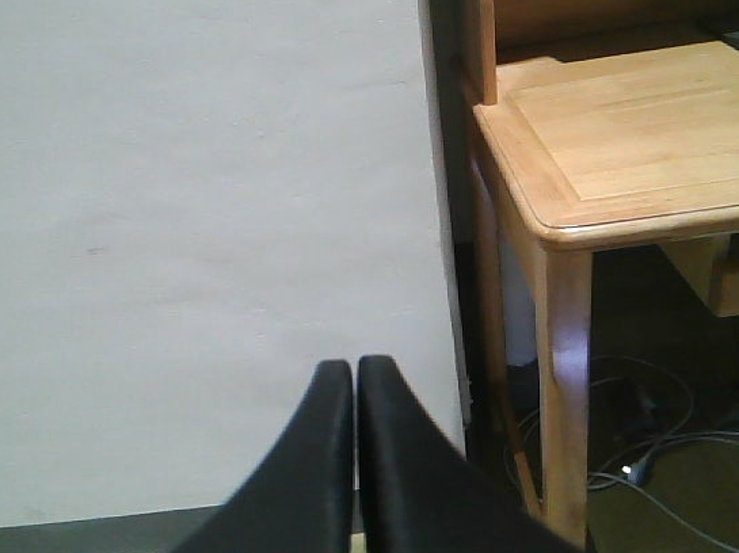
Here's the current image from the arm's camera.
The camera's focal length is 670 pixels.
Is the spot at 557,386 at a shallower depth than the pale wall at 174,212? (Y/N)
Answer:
Y
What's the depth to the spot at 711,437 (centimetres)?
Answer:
128.4 cm or so.
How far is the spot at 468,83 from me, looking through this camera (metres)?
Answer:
Estimated at 0.843 m.
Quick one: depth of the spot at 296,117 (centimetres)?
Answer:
About 77.9 cm.
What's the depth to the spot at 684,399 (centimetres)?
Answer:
Looks like 136.1 cm.
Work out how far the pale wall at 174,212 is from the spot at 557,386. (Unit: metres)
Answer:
Around 0.503 m.
